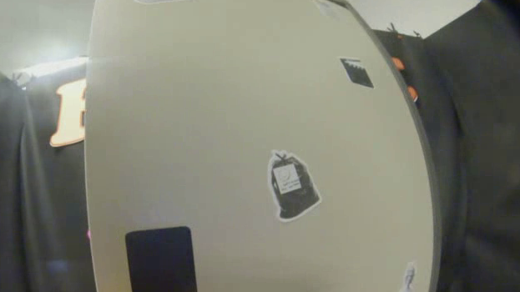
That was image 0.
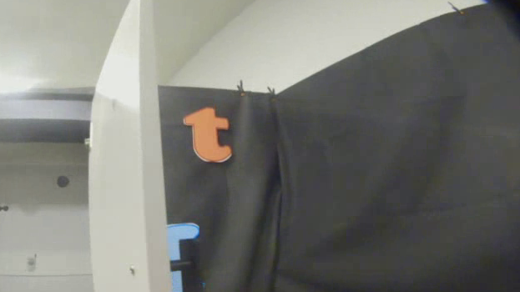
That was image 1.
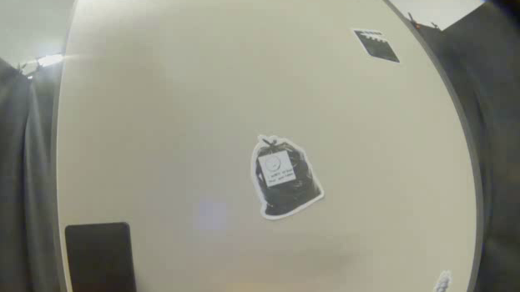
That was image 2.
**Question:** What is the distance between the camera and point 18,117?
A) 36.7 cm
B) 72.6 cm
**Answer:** B)

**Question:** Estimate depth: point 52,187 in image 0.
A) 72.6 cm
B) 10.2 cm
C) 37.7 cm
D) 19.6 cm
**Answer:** A)

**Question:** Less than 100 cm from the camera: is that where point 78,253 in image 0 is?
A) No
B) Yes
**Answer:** B)

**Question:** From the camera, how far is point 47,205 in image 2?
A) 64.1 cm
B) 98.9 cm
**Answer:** A)

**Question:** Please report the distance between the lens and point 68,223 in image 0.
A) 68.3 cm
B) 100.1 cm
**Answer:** A)

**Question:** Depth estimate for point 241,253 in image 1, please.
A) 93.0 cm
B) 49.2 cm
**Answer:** A)

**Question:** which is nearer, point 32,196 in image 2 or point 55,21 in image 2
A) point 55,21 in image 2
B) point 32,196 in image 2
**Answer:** B)

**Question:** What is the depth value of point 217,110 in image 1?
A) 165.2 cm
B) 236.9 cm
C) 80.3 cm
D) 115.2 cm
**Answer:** D)

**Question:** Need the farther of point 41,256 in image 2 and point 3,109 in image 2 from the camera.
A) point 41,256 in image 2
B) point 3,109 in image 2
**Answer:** B)

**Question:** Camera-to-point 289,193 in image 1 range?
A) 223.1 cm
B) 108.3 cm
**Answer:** B)

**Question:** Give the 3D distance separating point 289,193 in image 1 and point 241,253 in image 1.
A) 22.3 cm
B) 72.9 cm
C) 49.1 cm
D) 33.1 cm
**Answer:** D)

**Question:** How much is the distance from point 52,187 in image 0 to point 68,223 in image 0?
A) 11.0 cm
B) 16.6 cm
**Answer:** B)

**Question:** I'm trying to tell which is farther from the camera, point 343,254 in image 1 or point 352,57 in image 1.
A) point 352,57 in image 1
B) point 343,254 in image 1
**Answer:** A)

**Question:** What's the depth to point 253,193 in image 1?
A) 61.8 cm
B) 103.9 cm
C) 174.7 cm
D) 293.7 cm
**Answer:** B)

